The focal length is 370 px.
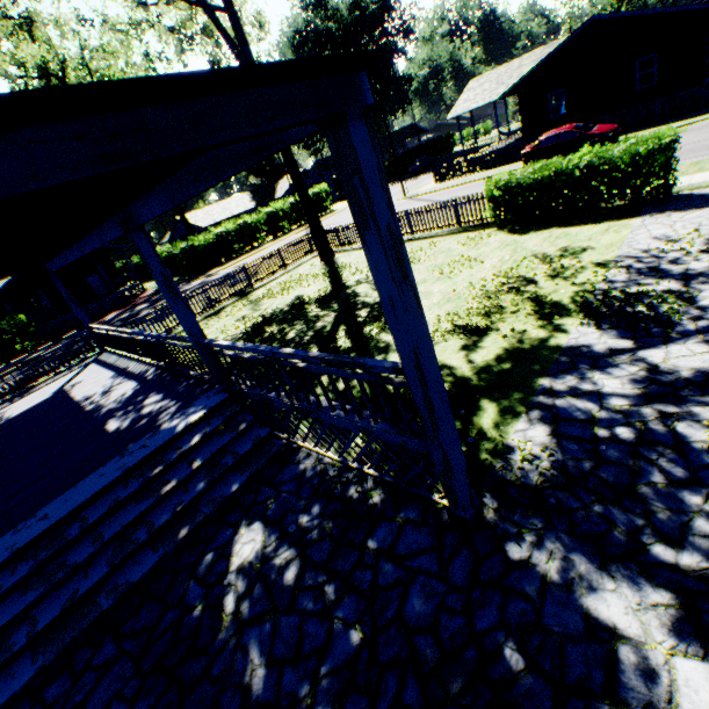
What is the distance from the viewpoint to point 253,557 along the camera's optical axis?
4.87m

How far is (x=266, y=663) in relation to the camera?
371 centimetres

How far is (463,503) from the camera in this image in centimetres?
407

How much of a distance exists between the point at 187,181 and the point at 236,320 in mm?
11495

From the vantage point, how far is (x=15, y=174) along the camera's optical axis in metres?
1.32

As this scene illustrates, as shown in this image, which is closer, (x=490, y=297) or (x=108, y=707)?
(x=108, y=707)

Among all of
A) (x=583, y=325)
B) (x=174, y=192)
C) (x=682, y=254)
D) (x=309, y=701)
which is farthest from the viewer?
(x=682, y=254)

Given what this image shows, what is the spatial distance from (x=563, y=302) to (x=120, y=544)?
29.4ft

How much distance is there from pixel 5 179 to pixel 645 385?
657 centimetres

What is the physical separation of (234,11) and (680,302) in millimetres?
18124

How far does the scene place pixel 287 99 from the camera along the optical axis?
207 cm

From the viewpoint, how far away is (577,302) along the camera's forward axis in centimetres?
764

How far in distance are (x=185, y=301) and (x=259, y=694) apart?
18.4 ft

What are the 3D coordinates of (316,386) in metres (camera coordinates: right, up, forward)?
(-0.86, -0.72, 8.28)

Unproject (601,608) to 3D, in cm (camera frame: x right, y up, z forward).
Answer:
(211, -217, 319)

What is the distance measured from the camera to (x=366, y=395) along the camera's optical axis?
4.33 meters

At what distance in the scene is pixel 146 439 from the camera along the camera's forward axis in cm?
640

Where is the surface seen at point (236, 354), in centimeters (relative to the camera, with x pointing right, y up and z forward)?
(-197, 0, 618)

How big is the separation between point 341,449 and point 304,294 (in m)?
10.5

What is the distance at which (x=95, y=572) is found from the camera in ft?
16.1

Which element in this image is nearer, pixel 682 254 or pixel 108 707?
pixel 108 707

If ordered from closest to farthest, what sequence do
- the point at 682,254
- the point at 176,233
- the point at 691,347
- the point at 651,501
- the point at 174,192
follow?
the point at 651,501, the point at 174,192, the point at 691,347, the point at 682,254, the point at 176,233

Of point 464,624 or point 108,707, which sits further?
point 108,707
